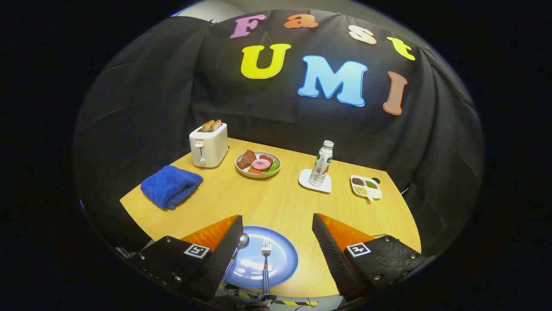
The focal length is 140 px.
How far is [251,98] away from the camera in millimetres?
768

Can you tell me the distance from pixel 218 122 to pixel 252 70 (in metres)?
0.443

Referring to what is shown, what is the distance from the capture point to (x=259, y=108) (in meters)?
0.787

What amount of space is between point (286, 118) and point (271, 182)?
0.448 m

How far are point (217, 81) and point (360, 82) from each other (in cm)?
90.0

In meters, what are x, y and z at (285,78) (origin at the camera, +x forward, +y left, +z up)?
(0.665, -0.034, 0.527)

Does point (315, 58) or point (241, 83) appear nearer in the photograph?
point (315, 58)

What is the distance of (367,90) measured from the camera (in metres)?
0.572

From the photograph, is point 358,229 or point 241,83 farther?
point 241,83

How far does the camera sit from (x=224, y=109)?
2.768 feet

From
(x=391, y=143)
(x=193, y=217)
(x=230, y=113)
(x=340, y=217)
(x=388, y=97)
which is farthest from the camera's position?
(x=230, y=113)

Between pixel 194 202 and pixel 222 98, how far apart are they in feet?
2.569

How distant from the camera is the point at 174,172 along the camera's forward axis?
0.371 m

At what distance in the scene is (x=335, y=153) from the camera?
79.1 centimetres

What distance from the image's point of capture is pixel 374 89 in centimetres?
55.1

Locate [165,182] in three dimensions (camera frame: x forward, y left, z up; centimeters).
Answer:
(32.5, 34.8, -7.6)

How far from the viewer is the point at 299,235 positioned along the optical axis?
0.331 m

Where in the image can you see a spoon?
(239, 244)
